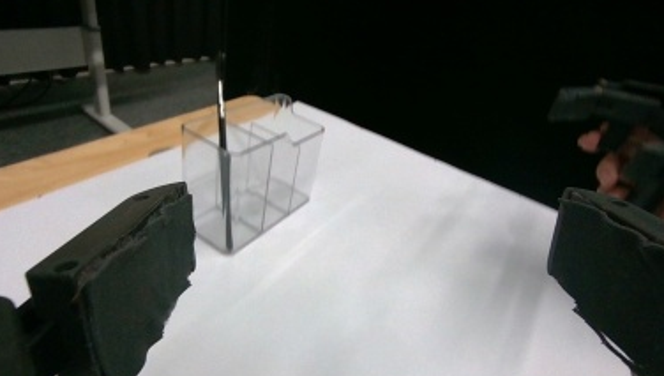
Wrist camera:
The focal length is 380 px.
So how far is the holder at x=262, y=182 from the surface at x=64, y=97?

About 1910 mm apart.

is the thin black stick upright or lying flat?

Upright

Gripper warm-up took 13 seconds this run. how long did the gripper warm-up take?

It took 13 seconds.

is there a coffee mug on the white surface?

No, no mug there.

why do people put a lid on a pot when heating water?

It traps heat so the water boils faster.

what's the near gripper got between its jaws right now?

Nothing, there's just empty space between the jaws.

